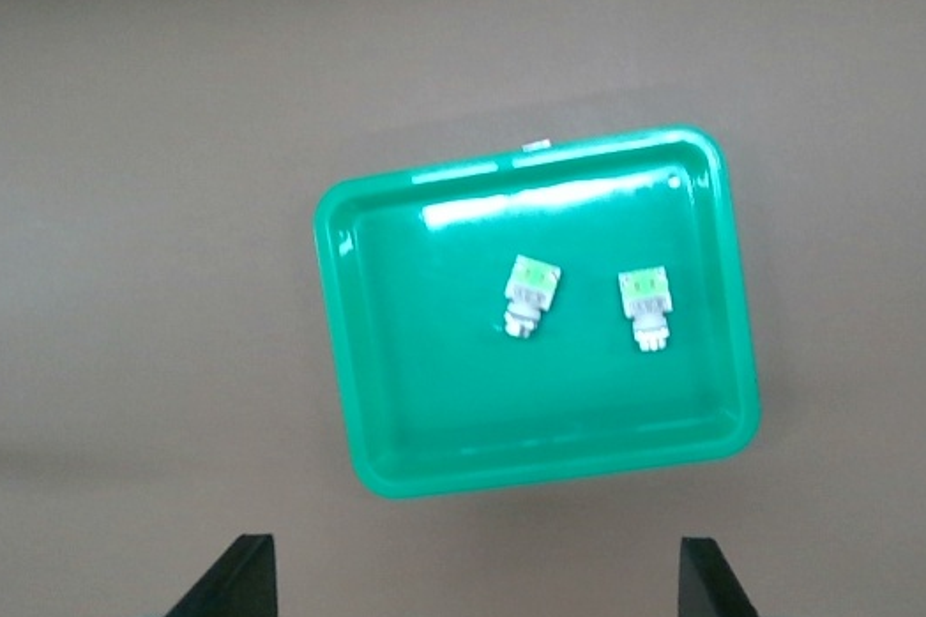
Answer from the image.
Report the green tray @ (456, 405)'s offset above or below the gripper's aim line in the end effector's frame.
down by 7.1 centimetres
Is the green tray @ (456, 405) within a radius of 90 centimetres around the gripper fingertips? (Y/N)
Y
